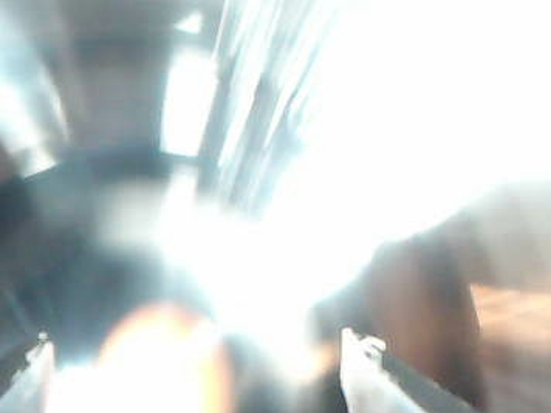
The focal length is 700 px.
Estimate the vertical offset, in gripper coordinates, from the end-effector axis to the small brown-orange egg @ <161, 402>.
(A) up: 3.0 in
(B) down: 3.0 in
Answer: B
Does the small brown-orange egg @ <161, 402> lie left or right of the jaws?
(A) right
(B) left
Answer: B
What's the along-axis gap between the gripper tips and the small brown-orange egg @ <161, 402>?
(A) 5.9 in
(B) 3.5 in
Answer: B
